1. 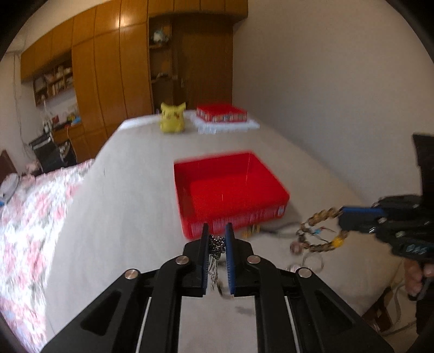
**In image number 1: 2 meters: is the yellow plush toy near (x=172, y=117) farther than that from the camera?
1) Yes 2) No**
2

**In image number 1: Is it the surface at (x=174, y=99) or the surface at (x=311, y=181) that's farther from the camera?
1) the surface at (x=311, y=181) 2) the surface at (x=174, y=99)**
2

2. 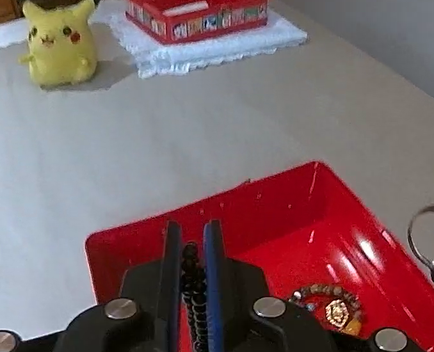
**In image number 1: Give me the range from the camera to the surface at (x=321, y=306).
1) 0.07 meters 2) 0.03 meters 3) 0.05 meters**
3

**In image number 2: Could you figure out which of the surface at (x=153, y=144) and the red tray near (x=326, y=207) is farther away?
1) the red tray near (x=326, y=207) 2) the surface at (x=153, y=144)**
2

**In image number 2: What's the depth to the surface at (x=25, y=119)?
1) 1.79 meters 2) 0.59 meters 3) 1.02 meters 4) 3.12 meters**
2

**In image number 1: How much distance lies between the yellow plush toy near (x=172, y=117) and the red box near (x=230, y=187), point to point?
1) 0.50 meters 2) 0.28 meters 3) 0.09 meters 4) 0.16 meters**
1

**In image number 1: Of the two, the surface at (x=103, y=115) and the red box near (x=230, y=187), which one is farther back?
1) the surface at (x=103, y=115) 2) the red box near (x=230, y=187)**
1

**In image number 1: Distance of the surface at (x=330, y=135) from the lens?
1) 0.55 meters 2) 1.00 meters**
2

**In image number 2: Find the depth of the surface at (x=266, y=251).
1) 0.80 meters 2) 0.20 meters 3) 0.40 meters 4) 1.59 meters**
3

